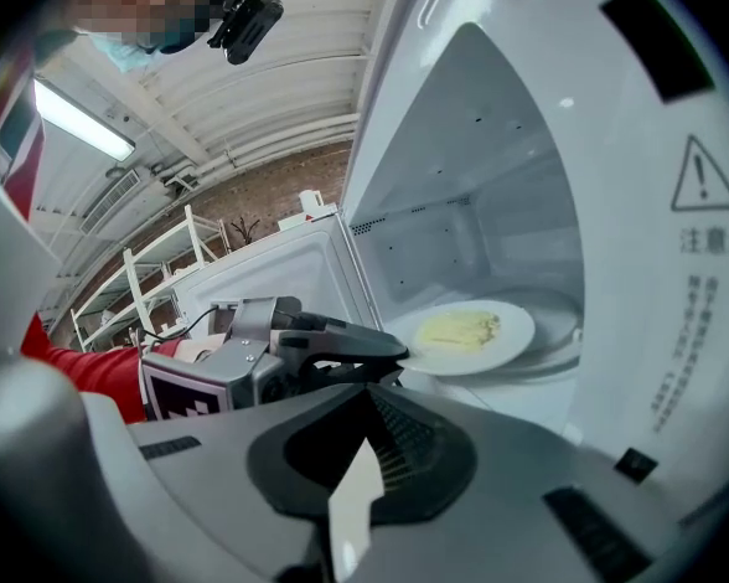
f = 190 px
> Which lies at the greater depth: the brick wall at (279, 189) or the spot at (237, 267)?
the brick wall at (279, 189)
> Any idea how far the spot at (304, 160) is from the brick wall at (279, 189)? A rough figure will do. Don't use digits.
four hundred forty-eight millimetres
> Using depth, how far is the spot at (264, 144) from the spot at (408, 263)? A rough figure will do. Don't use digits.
two thousand ninety millimetres
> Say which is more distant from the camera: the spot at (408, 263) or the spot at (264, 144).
the spot at (264, 144)
